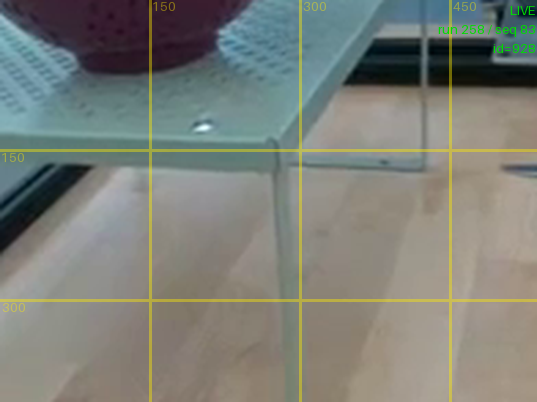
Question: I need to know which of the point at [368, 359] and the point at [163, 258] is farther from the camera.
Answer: the point at [163, 258]

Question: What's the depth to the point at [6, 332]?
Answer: 0.486 m

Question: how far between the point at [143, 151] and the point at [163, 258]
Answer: 0.234 m

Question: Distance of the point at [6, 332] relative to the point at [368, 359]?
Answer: 0.201 m

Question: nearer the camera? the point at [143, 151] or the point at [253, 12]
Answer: the point at [143, 151]

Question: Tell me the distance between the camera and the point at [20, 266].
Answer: 0.552 m

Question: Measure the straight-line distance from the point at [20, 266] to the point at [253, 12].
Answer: 0.222 m

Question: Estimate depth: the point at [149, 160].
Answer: 0.317 m

